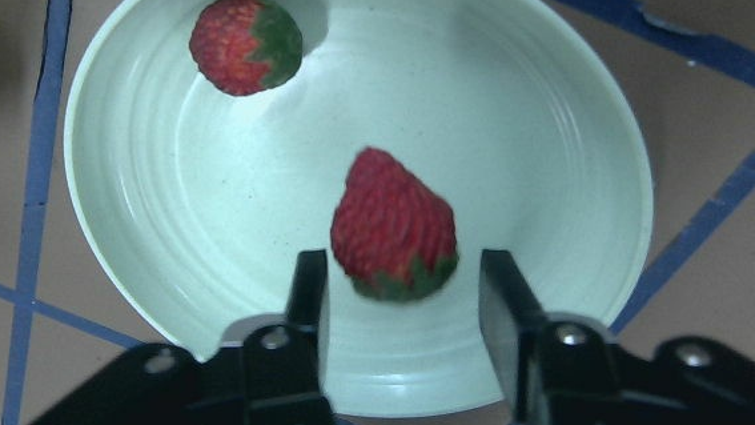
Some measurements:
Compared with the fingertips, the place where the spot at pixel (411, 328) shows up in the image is lower.
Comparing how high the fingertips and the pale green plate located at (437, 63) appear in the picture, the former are lower.
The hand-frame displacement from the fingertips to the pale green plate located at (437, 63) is 1.1 cm to the right, 5.2 cm up and 4.8 cm forward.
